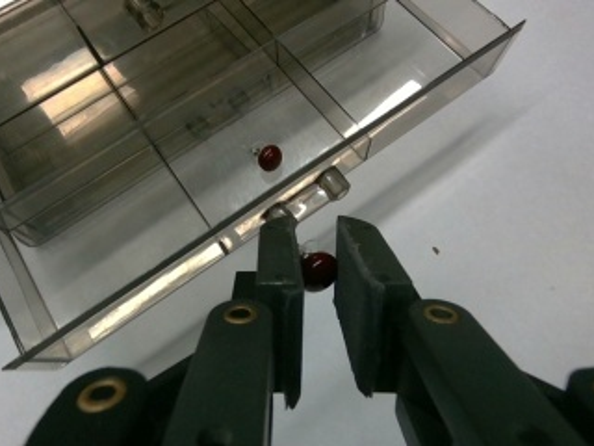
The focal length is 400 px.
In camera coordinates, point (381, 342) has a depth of 3 in.
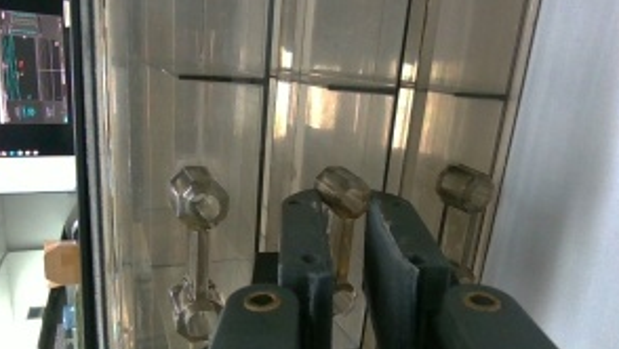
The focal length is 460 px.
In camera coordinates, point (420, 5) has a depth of 4 in.
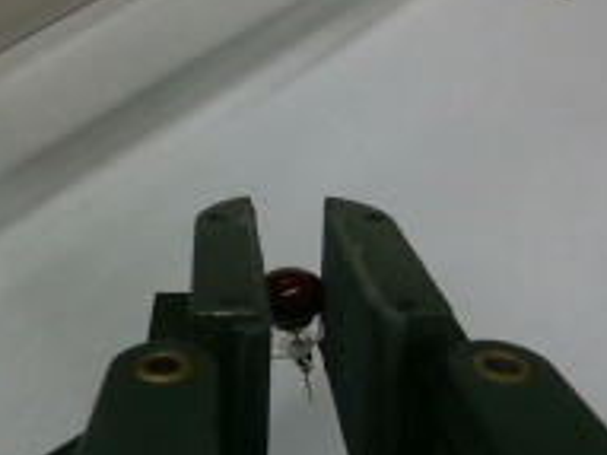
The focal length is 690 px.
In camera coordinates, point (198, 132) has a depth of 7 in.
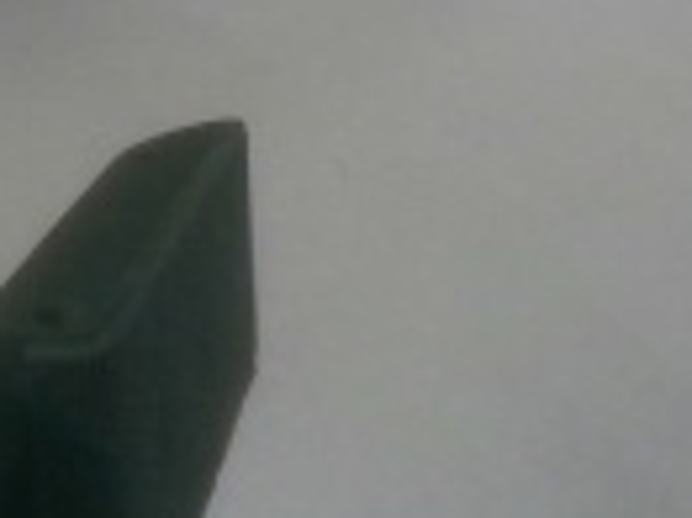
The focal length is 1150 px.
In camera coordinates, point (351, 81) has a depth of 11 in.
